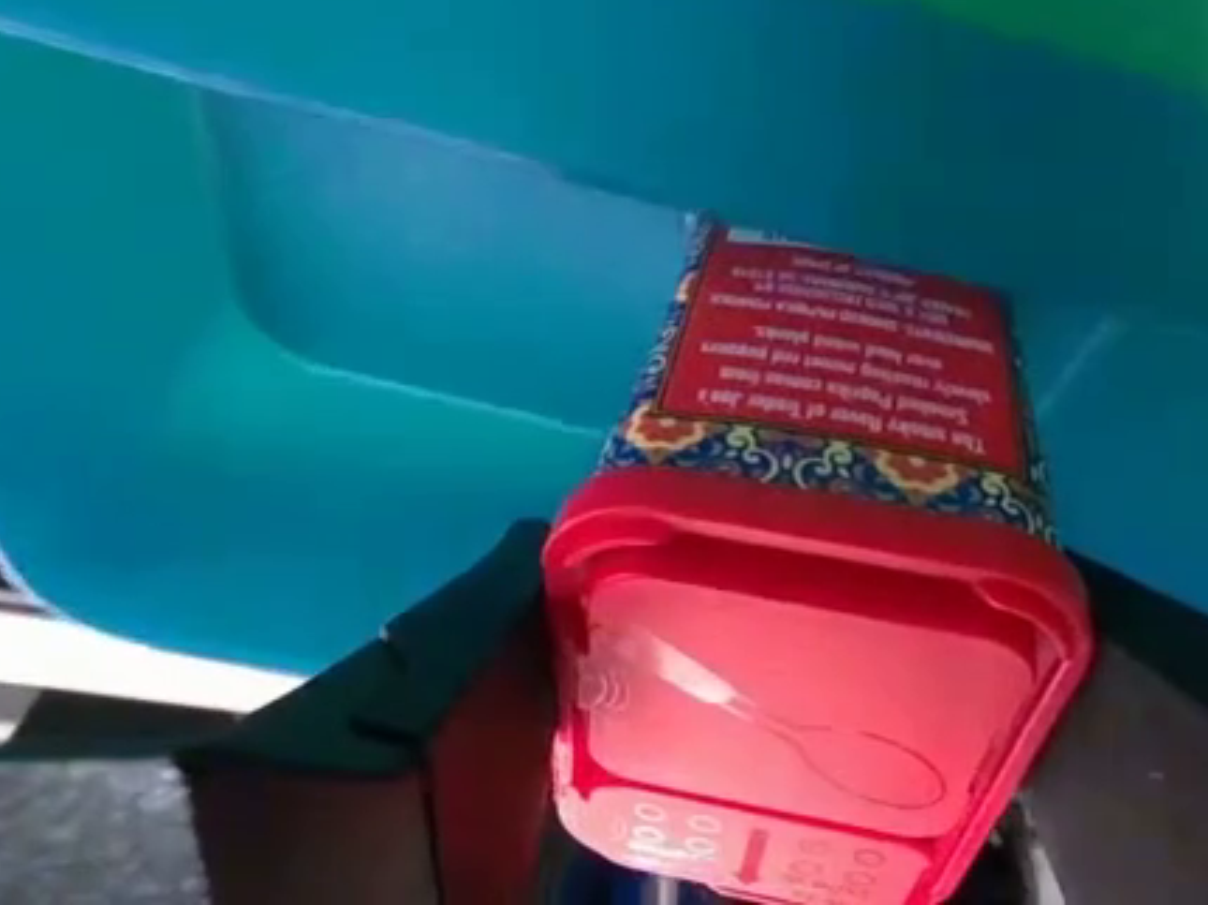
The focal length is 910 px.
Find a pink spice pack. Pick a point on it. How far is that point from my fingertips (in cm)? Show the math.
Where the fingertips would meet: at (767, 566), depth ≈ 11.0 cm
Pink spice pack: at (821, 630), depth ≈ 7.6 cm
Ahead = object depth − fingertip depth = 7.6 − 11.0 = -3.4 cm
Right of the fingertips ≈ 0.2 cm
Down from the fingertips ≈ 0.0 cm
Straight-line distance = √(ahead² + right² + down²) = √((-3.4)² + 0.2² + 0.0²) = 3.4 cm
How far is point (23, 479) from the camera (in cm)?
15.3
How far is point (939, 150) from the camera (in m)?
0.110
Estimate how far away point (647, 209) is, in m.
0.171
